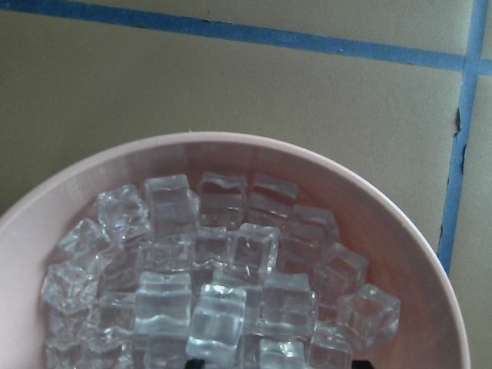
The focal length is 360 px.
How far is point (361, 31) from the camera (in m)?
0.226
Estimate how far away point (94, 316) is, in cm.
17.4
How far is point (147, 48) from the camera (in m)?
0.217
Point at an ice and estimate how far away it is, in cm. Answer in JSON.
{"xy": [367, 318], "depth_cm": 17.6}
